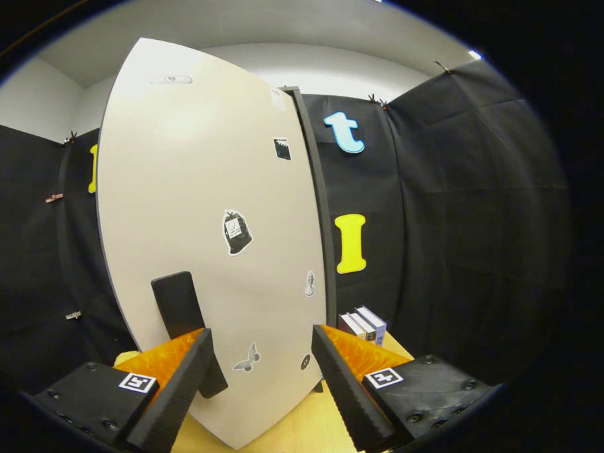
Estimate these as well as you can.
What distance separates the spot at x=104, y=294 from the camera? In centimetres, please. 60.5cm from the camera.
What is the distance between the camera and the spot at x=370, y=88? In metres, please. 1.046m from the camera.
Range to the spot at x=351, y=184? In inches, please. The spot at x=351, y=184 sits about 39.0in away.
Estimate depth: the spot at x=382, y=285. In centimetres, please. That's 107.9cm.
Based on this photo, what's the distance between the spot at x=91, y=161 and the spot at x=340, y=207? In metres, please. Roughly 1.209m in a straight line.
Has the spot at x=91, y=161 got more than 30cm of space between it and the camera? Yes.
